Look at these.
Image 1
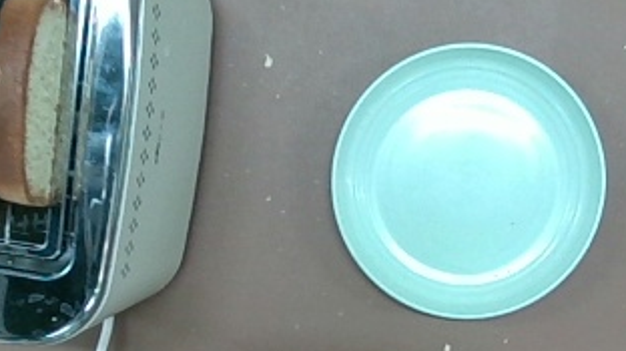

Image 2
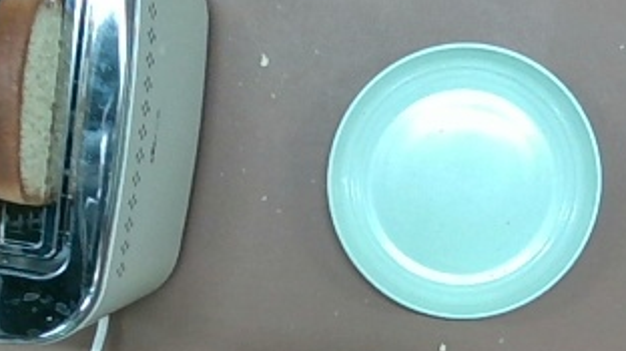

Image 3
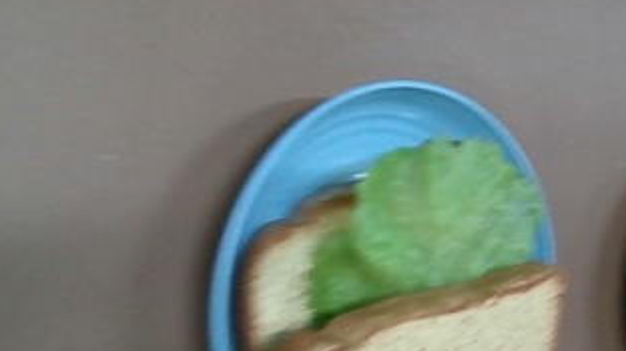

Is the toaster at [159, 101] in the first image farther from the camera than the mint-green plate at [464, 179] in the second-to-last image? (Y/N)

N

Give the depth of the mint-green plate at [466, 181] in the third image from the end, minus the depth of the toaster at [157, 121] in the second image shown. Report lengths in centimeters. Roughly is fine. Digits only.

12

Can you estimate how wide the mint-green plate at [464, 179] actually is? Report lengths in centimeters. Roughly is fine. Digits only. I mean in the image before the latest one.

20

